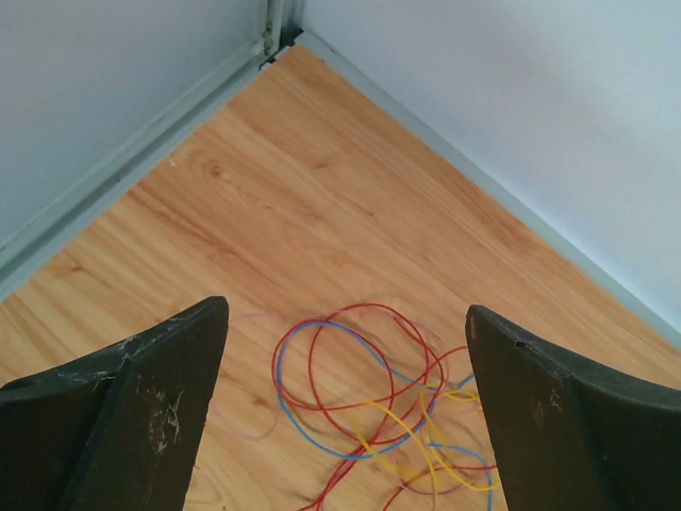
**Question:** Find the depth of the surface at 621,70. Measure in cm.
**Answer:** Around 27.3 centimetres

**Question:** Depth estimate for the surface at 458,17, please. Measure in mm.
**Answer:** Around 314 millimetres

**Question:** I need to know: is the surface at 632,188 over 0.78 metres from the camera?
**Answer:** No

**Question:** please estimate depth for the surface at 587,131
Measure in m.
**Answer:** Around 0.318 metres

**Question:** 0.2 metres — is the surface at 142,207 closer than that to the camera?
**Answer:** No

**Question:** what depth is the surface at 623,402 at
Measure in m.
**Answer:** Around 0.065 metres

